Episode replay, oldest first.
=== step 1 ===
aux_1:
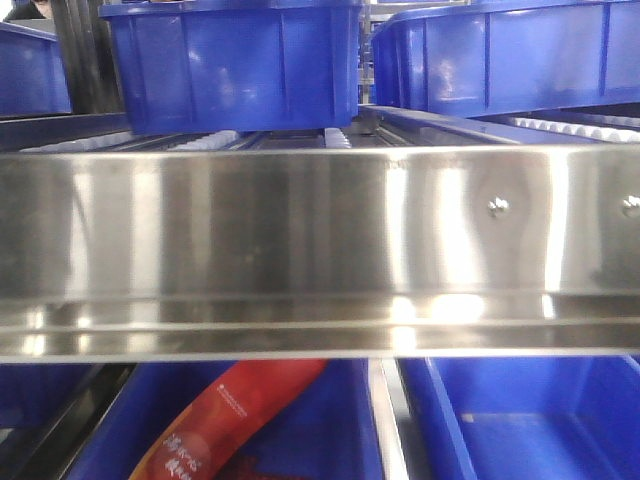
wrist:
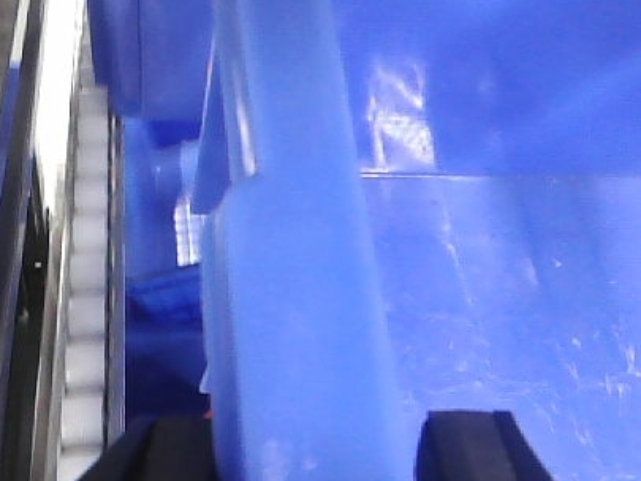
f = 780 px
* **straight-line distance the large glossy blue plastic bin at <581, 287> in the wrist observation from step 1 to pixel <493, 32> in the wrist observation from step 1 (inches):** 4.6
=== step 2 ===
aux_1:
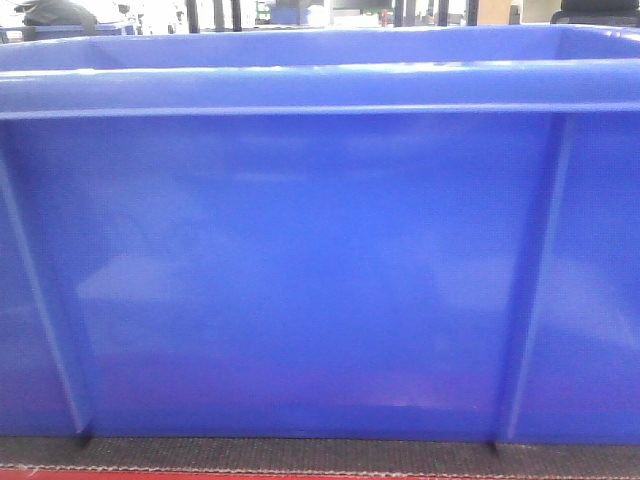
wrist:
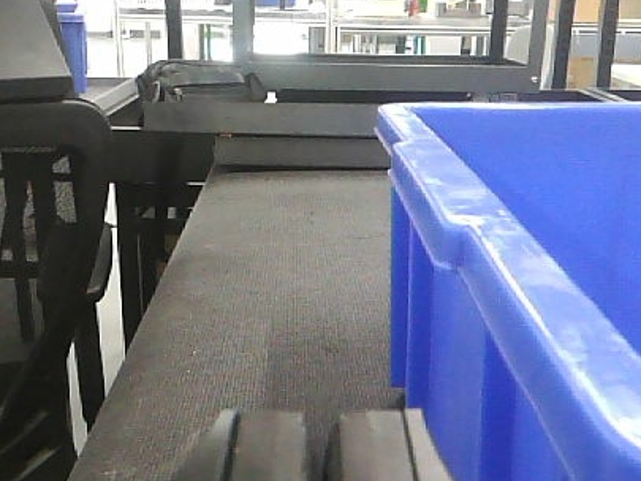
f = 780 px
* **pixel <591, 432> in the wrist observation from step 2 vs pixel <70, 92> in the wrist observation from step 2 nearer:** pixel <591, 432> in the wrist observation from step 2
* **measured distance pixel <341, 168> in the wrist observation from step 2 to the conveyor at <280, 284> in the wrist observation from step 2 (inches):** 15.7
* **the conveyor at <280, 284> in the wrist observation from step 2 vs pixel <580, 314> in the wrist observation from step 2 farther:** conveyor at <280, 284> in the wrist observation from step 2
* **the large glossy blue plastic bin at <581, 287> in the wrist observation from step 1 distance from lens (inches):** 12.6
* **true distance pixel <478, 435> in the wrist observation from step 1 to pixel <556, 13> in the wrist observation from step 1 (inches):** 7.6
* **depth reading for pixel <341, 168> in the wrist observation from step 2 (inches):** 39.6
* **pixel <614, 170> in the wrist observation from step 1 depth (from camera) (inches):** 13.5
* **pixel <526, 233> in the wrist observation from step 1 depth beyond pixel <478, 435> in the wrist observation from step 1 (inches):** 9.3
